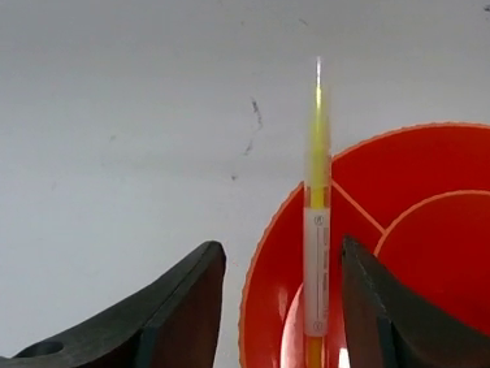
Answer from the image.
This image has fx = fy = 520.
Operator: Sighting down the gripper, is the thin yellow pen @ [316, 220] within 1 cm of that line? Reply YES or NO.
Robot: NO
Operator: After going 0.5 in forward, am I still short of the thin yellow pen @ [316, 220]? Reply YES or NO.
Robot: YES
